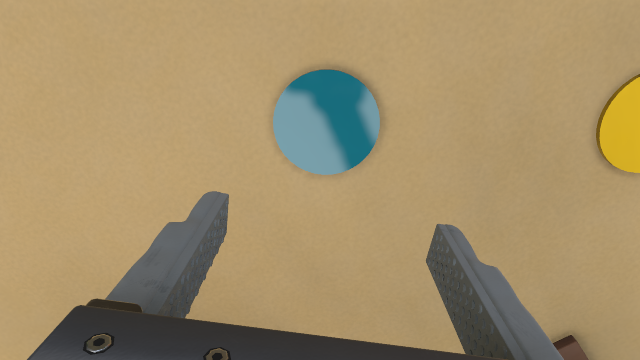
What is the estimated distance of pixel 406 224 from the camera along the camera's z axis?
393mm

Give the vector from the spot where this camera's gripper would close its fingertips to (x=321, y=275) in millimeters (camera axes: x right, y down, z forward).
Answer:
(-3, 86, 255)

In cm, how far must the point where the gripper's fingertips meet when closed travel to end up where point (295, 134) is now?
20.1

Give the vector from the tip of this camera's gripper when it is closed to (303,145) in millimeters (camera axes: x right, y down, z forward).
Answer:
(-20, -54, 192)

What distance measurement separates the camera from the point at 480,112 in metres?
0.347

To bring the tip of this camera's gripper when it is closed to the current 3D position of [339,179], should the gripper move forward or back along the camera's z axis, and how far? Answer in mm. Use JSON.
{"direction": "forward", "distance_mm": 211}

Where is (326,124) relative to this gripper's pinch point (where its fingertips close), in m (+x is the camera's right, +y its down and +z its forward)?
(0.001, -0.073, 0.184)

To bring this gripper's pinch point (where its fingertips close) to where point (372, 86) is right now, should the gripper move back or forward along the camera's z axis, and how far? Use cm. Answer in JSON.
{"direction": "forward", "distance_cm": 17.6}

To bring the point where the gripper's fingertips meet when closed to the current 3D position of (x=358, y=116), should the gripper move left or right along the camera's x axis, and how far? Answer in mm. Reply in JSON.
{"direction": "right", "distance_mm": 31}

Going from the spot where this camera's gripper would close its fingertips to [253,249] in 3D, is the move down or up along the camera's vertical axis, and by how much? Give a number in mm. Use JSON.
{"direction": "down", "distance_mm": 55}

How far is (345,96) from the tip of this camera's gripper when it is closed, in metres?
0.201

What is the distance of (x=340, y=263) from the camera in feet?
1.351

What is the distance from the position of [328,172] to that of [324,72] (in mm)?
95

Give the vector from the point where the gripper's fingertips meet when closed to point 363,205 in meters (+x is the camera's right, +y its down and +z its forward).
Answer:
(0.040, 0.005, 0.221)

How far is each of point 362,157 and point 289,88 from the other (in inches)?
3.74

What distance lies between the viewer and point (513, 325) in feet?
0.344

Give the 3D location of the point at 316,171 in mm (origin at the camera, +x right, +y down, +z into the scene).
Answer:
(-3, -8, 366)

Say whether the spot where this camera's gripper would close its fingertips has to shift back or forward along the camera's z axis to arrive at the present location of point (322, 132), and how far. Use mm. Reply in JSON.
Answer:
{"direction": "forward", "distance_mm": 187}

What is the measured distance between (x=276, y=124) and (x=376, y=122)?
0.094m

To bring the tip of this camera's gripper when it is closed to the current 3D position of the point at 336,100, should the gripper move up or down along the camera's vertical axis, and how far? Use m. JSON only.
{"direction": "up", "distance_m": 0.094}
